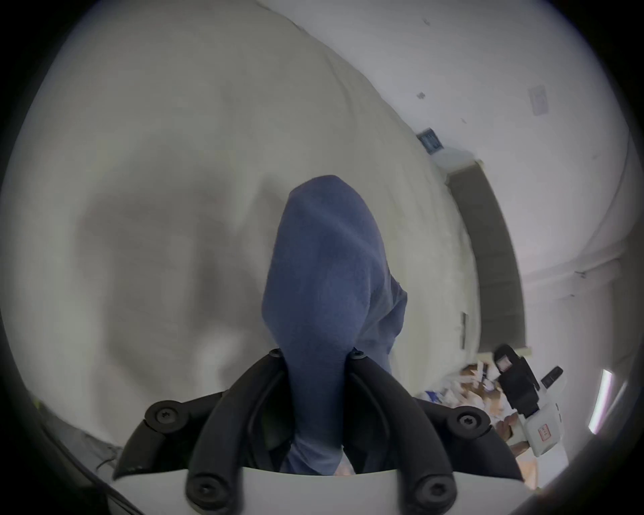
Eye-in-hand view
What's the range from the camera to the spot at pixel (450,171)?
~41.0 inches
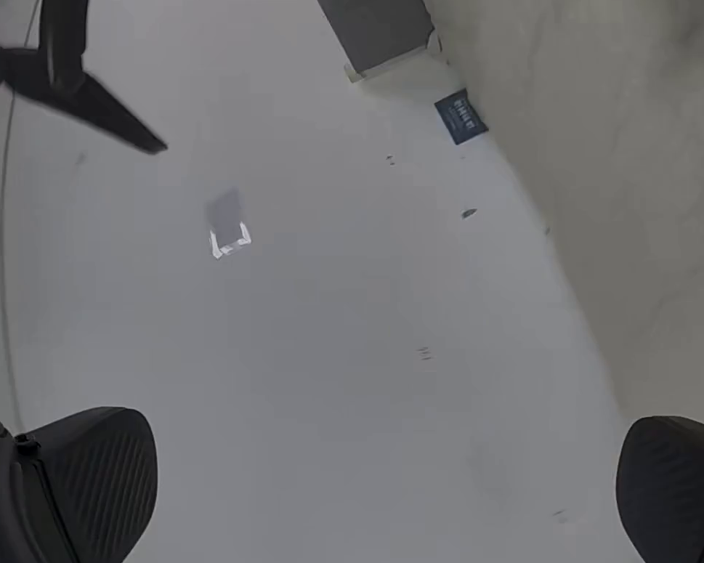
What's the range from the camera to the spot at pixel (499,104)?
~35.5 inches
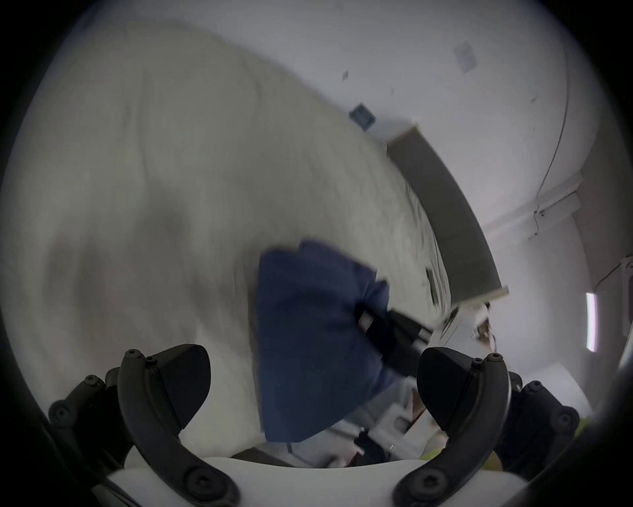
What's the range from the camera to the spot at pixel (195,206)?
~5.4 inches
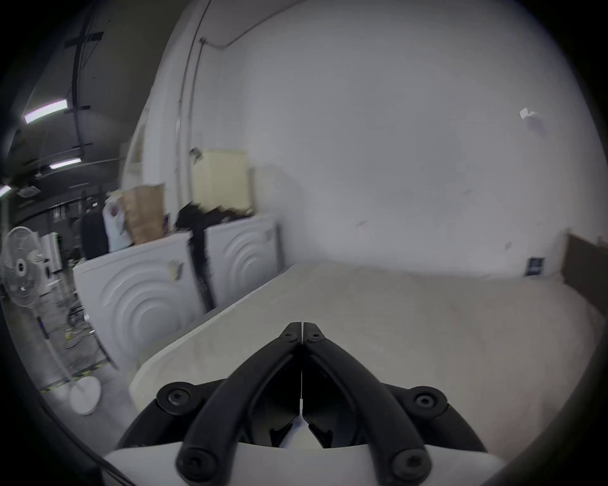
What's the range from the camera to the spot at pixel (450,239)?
~32.0 inches
